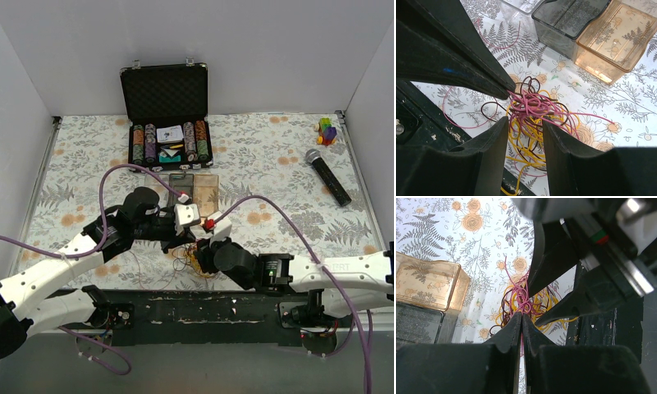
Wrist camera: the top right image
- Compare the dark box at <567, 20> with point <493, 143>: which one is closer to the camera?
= point <493, 143>
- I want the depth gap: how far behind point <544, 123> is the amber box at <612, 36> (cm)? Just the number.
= 15
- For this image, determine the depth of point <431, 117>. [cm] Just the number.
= 31
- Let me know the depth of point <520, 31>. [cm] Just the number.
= 31
